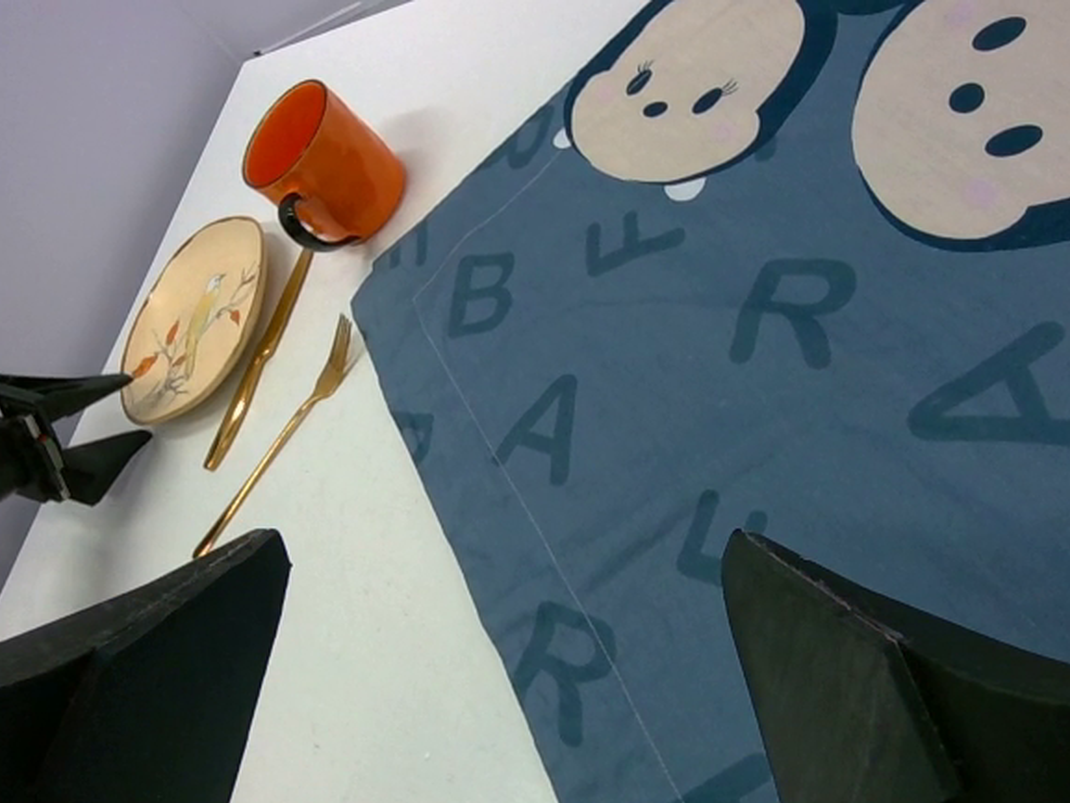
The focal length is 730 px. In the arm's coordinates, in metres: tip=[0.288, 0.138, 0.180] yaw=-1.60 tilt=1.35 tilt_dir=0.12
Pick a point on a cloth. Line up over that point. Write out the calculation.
Cloth: at (748, 371)
Spot straight below the gripper: (766, 664)
Error right in the image ≈ 0.012 m, ignoring height (the point only appears left of the landing spot because of the viewpoint)
Error up in the image ≈ 0.126 m
Image right, in the arm's axes = (cos(yaw), sin(yaw)) = (cos(-1.60), sin(-1.60)) = (-0.029, -1.000)
Image up, in the arm's axes = (-sin(yaw), cos(yaw)) = (1.000, -0.029)
Move = error right * image right + error up * image up = 0.012 * (-0.029, -1.000) + 0.126 * (1.000, -0.029) = (0.126, -0.016) m
New position = tip + move = (0.288, 0.138) + (0.126, -0.016) = (0.414, 0.122) m
Length of the move = sqrt(0.126^2 + (-0.016)^2) = 0.127 m
Lined up to begin with (within 0.02 m)? 0.127 >= 0.02, so no
